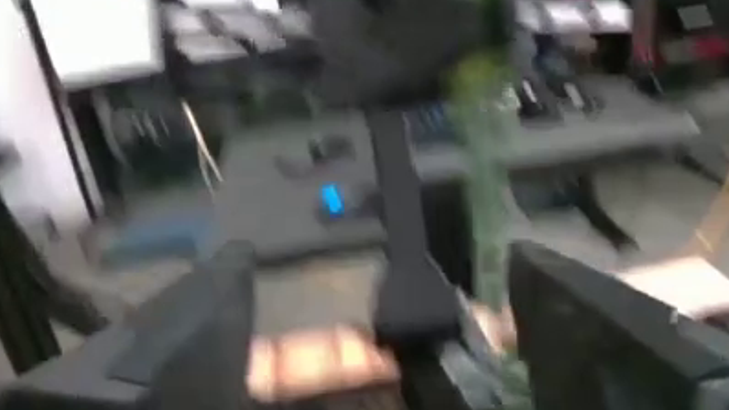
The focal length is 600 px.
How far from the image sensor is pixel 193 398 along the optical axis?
0.231 feet

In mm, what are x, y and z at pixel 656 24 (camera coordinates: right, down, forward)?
(995, -617, 2018)

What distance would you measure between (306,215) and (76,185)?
8.465 ft

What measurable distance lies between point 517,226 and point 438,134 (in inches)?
71.44

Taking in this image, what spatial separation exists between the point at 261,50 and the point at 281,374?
56.9 centimetres

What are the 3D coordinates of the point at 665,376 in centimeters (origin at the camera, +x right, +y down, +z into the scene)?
(3.3, 1.8, 6.7)

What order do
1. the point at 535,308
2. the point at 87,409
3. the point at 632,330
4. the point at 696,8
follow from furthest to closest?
the point at 696,8 → the point at 535,308 → the point at 632,330 → the point at 87,409

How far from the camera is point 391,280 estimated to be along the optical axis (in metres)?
0.58

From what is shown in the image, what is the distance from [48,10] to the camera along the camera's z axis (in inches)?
107.46

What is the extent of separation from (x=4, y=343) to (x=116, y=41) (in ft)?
8.74

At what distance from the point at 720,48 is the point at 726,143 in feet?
3.83

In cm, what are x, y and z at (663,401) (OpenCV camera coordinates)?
(3.3, 2.1, 6.8)

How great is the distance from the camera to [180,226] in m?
3.02

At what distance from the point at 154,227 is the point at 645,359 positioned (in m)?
3.22

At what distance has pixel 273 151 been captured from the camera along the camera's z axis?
1.26 meters

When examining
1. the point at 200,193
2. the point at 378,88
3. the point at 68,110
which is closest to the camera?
the point at 378,88

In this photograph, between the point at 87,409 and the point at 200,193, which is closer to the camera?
the point at 87,409

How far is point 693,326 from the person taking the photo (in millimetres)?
75

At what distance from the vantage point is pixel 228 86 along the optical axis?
0.701 feet

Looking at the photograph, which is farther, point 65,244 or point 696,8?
point 65,244

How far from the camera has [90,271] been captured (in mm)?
2830

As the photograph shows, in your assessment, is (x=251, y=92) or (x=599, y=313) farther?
(x=251, y=92)

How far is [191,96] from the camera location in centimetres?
21.3
